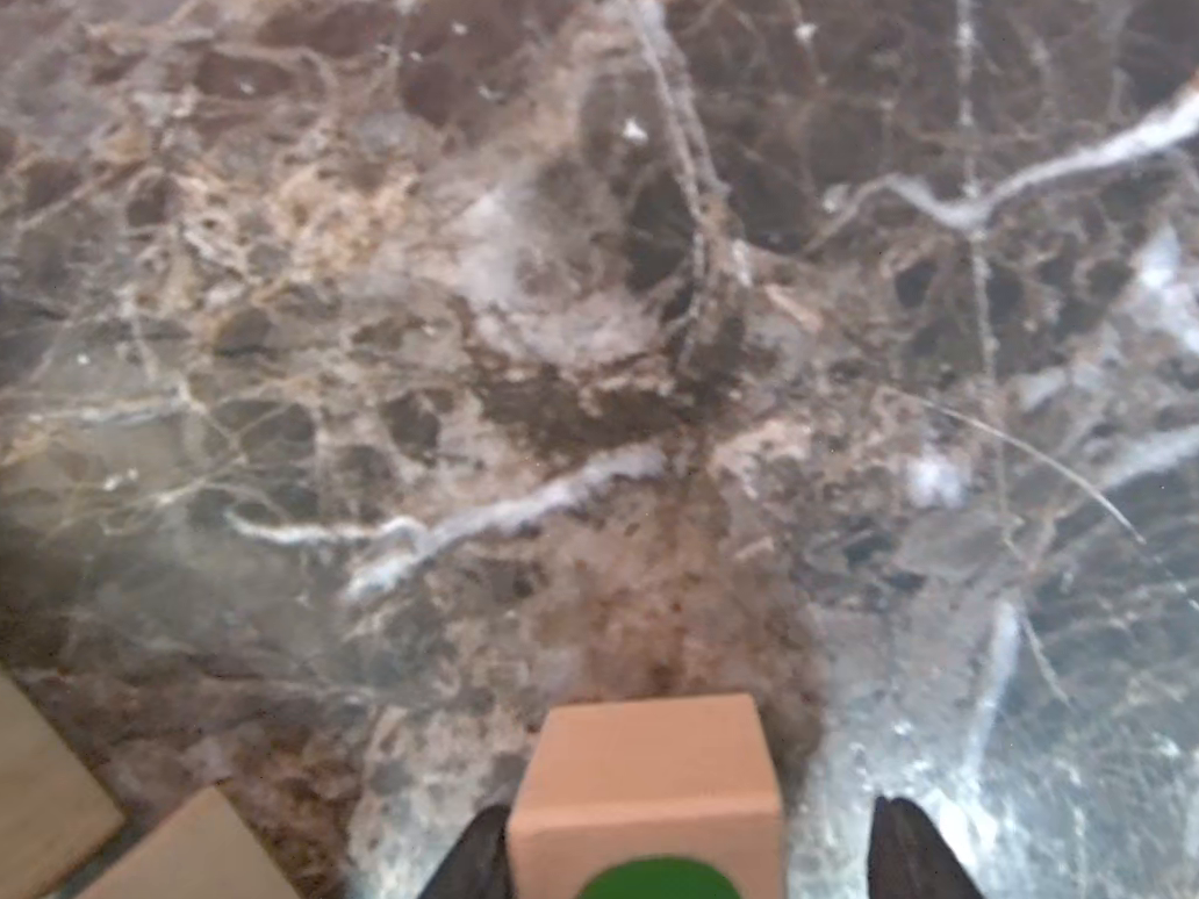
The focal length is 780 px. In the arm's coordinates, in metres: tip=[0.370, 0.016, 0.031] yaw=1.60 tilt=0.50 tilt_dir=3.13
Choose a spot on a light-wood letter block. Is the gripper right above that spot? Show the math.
Light-wood letter block: at (647, 811)
Going straight down, the gripper lands at: (693, 843)
Error right in the picture ≈ -0.005 m
Error up in the picture ≈ 0.009 m
Picture right, in the arm's axes = (cos(yaw), sin(yaw)) = (cos(1.60), sin(1.60)) = (-0.029, 1.000)
Picture up, in the arm's axes = (-sin(yaw), cos(yaw)) = (-1.000, -0.029)
Move = error right × picture right + error up × picture up = -0.005 × (-0.029, 1.000) + 0.009 × (-1.000, -0.029) = (-0.009, -0.005) m
Target = tip + move = (0.370, 0.016) + (-0.009, -0.005) = (0.361, 0.011) m
Length of the move = √((-0.009)² + (-0.005)²) = 0.010 m
Lined up (within 0.02 m)? 0.010 < 0.02, so yes
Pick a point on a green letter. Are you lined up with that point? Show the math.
Green letter: at (655, 884)
Going straight down, the gripper lands at: (693, 843)
Error right in the picture ≈ -0.004 m
Error up in the picture ≈ 0.003 m
Picture right, in the arm's axes = (cos(yaw), sin(yaw)) = (cos(1.60), sin(1.60)) = (-0.029, 1.000)
Picture up, in the arm's axes = (-sin(yaw), cos(yaw)) = (-1.000, -0.029)
Move = error right × picture right + error up × picture up = -0.004 × (-0.029, 1.000) + 0.003 × (-1.000, -0.029) = (-0.003, -0.004) m
Target = tip + move = (0.370, 0.016) + (-0.003, -0.004) = (0.367, 0.012) m
Length of the move = √((-0.003)² + (-0.004)²) = 0.005 m
Lined up (within 0.02 m)? 0.005 < 0.02, so yes
